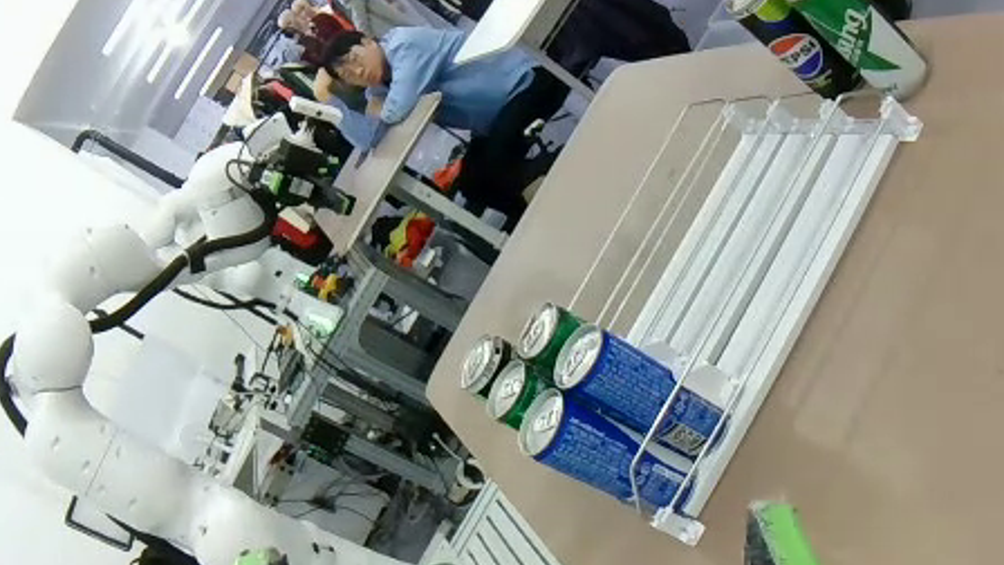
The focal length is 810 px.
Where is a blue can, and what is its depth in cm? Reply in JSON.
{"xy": [570, 438], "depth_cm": 55.9}
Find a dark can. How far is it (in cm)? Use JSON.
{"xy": [754, 1], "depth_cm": 65.0}
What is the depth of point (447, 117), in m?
2.757
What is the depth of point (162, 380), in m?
2.606
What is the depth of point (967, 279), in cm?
50.1
